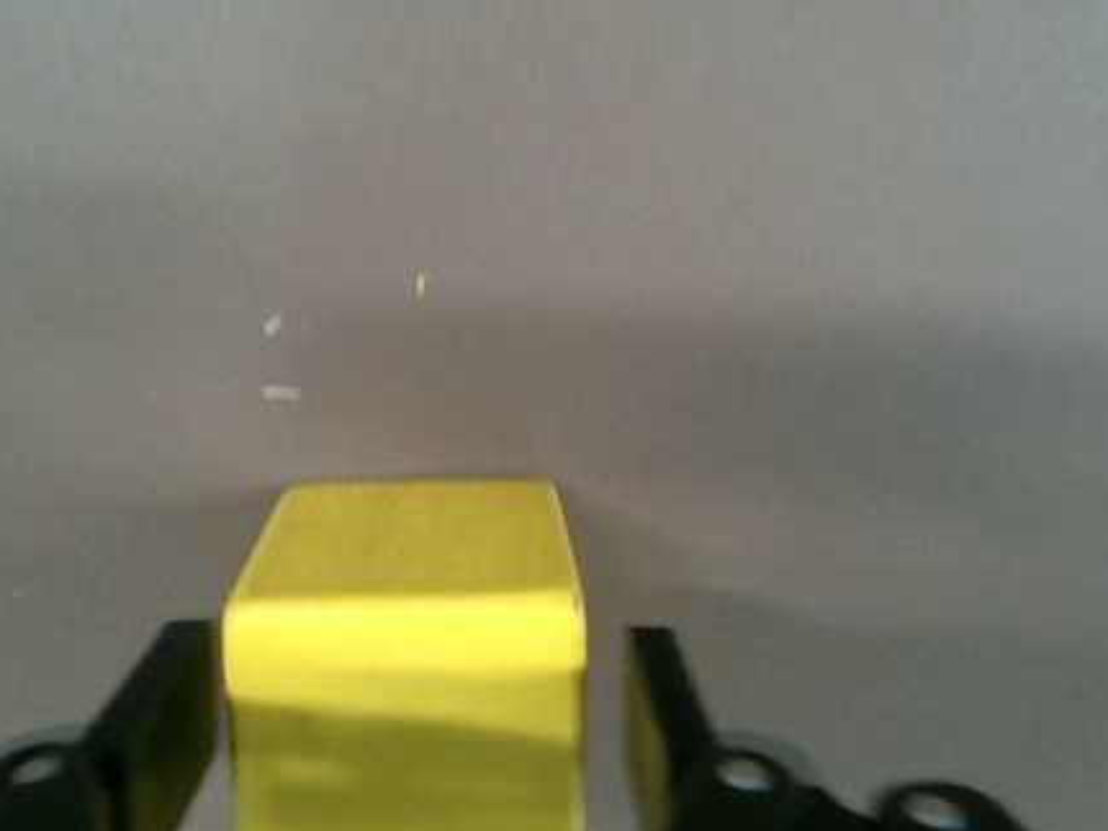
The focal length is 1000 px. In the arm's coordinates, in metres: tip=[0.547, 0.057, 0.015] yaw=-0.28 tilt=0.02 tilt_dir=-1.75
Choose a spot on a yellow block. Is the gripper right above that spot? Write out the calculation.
Yellow block: at (402, 618)
Where the gripper would land: (426, 675)
Error right in the picture: about -0.001 m
Error up in the picture: about 0.023 m
Picture right, in the arm's axes = (cos(yaw), sin(yaw)) = (cos(-0.28), sin(-0.28)) = (0.961, -0.276)
Picture up, in the arm's axes = (-sin(yaw), cos(yaw)) = (0.276, 0.961)
Move = error right * picture right + error up * picture up = -0.001 * (0.961, -0.276) + 0.023 * (0.276, 0.961) = (0.005, 0.022) m
Goal = tip + move = (0.547, 0.057) + (0.005, 0.022) = (0.552, 0.079) m
Length of the move = sqrt(0.005^2 + 0.022^2) = 0.023 m
Lined up (within 0.02 m)? 0.023 >= 0.02, so no
